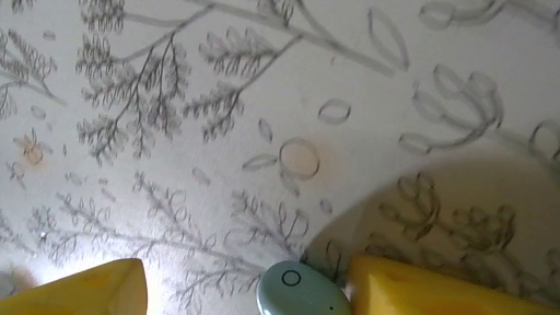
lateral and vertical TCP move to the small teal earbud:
0.012m right; 0.003m down
